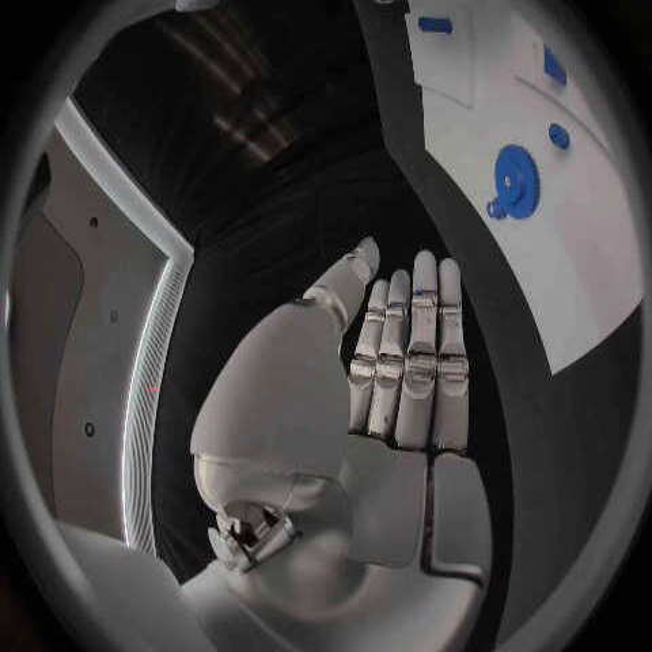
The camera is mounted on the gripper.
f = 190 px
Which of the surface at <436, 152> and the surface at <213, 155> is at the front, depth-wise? Of the surface at <436, 152> and the surface at <213, 155>, the lower depth value goes to the surface at <436, 152>.
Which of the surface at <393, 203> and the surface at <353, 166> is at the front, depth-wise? Of the surface at <393, 203> and the surface at <353, 166>, the lower depth value goes to the surface at <393, 203>.
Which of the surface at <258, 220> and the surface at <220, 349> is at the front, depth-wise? Of the surface at <258, 220> and the surface at <220, 349>, the lower depth value goes to the surface at <220, 349>.
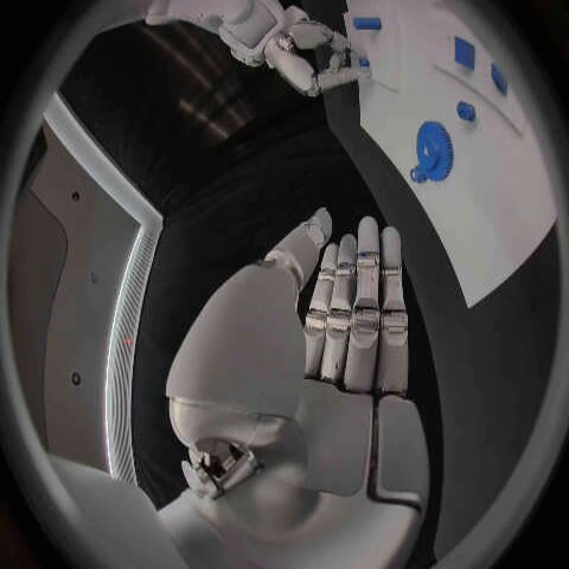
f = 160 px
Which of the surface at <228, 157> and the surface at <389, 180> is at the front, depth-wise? Of the surface at <228, 157> and the surface at <389, 180>, the lower depth value goes to the surface at <389, 180>.
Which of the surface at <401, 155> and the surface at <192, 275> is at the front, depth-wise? Of the surface at <401, 155> and the surface at <192, 275>, the lower depth value goes to the surface at <401, 155>.
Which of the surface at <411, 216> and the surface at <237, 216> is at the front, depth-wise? Of the surface at <411, 216> and the surface at <237, 216>, the lower depth value goes to the surface at <411, 216>.
